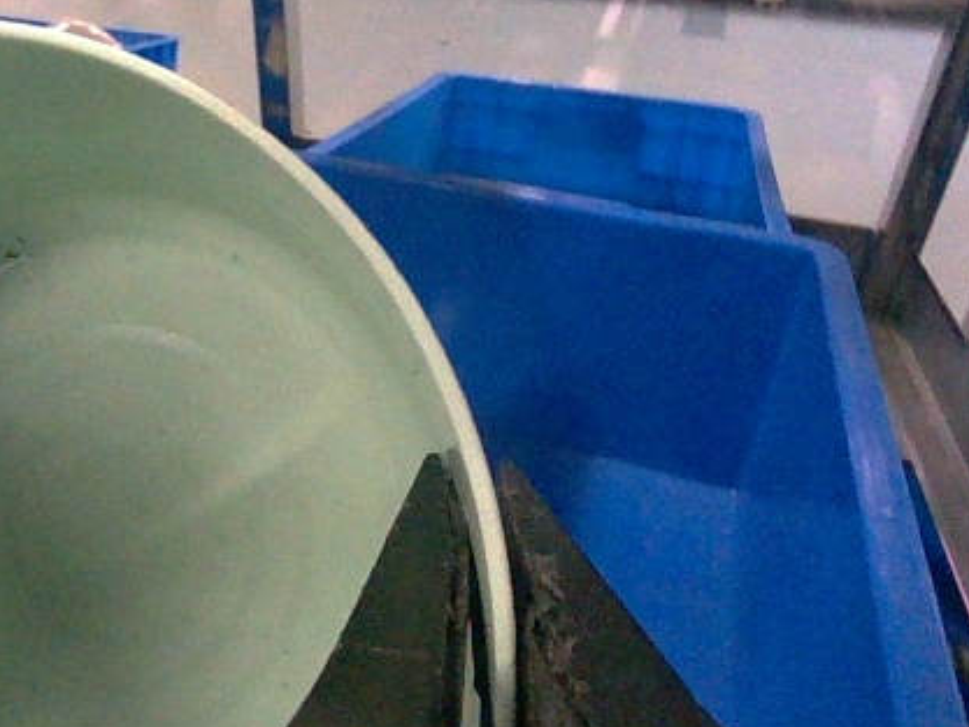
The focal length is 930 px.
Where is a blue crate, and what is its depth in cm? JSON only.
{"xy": [670, 156], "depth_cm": 94.8}
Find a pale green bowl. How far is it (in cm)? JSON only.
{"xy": [38, 405], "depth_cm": 13.4}
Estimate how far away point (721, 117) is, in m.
0.928
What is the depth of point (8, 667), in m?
0.133
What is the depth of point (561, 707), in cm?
6.8
